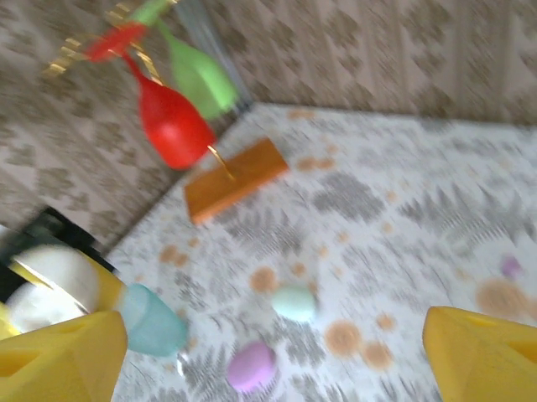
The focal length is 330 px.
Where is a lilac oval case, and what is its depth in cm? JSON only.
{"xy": [252, 368], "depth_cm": 37.6}
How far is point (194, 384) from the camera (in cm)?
41.9
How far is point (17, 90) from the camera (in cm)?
57.1
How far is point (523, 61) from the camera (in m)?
0.424
